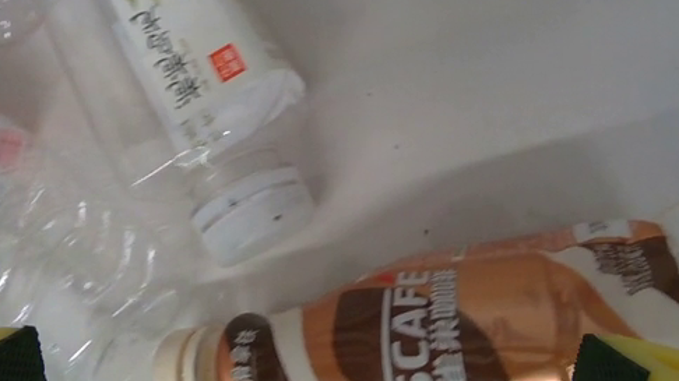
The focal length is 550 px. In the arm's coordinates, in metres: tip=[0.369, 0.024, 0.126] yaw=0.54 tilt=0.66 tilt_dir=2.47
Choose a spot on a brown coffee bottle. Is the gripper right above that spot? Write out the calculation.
Brown coffee bottle: at (415, 362)
Going straight down, the gripper lands at: (367, 311)
Gap right in the image ≈ 0.013 m
Gap up in the image ≈ -0.011 m
Image right, in the arm's axes = (cos(yaw), sin(yaw)) = (cos(0.54), sin(0.54)) = (0.858, 0.514)
Image up, in the arm's axes = (-sin(yaw), cos(yaw)) = (-0.514, 0.858)
Move = gap right × image right + gap up × image up = 0.013 × (0.858, 0.514) + (-0.011) × (-0.514, 0.858) = (0.017, -0.003) m
Goal = tip + move = (0.369, 0.024) + (0.017, -0.003) = (0.386, 0.021) m
Distance to move = √(0.017² + (-0.003)²) = 0.017 m
Lined up (within 0.02 m)? 0.017 < 0.02, so yes
